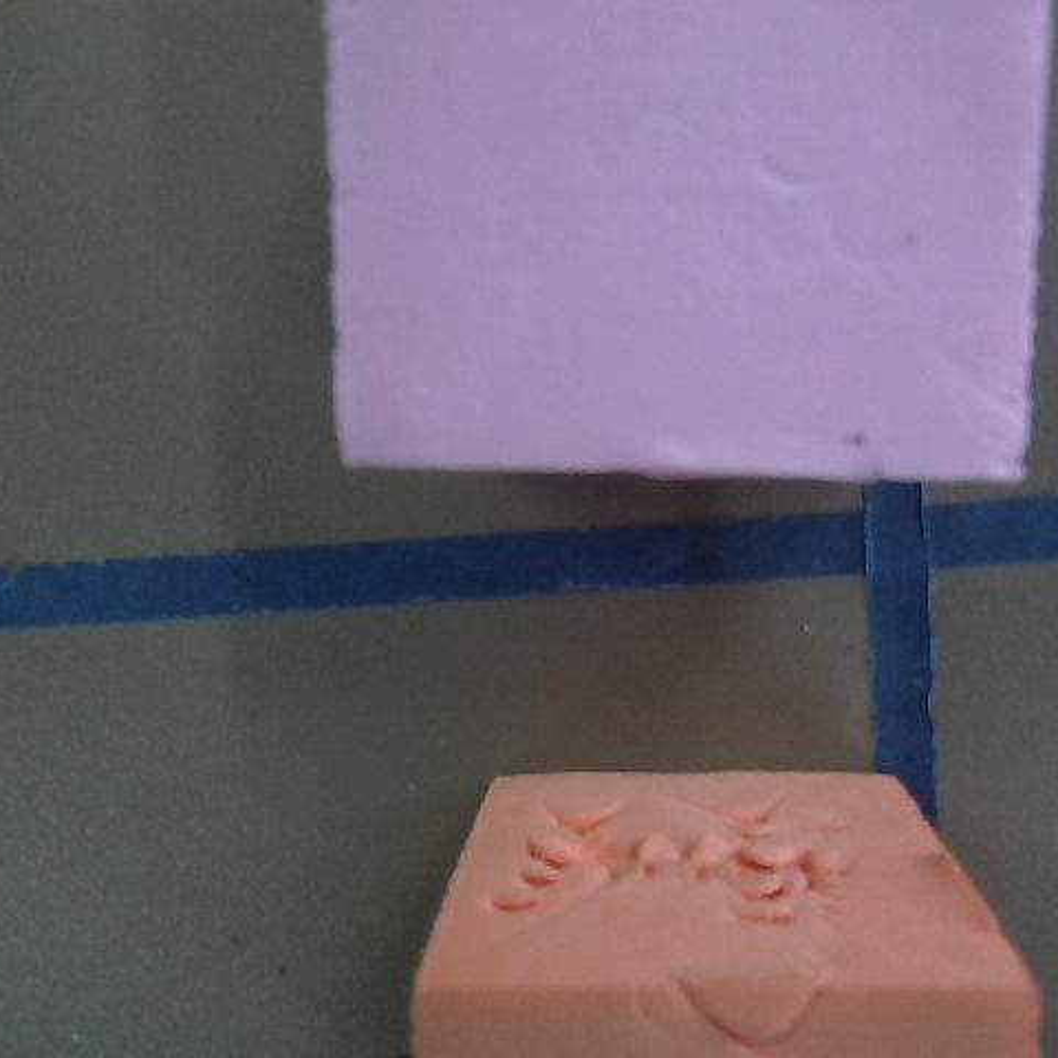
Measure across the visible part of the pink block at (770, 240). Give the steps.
Physical size: about 6.1 cm
Edge pixels: (336, 240), (1034, 240)
Size in pixels = 1034 - 336 = 698 px
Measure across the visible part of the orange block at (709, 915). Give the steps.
Physical size: about 6.1 cm
Edge pixels: (439, 915), (992, 915)
Size in pixels = 992 - 439 = 553 px
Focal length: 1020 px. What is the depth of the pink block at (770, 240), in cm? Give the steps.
Depth = focal length * physical size / size in pixels = 1020 * 6.1 / 698 = 8.9 cm
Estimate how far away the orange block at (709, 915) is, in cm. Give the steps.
Depth = focal length * physical size / size in pixels = 1020 * 6.1 / 553 = 11.3 cm
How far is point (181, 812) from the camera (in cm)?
15.8
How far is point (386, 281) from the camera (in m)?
0.090
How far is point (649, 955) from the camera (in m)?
0.106
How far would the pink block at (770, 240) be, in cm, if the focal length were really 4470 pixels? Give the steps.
Depth = focal length * physical size / size in pixels = 4470 * 6.1 / 698 = 39.1 cm
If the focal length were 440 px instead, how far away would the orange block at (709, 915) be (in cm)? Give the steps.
Depth = focal length * physical size / size in pixels = 440 * 6.1 / 553 = 4.9 cm
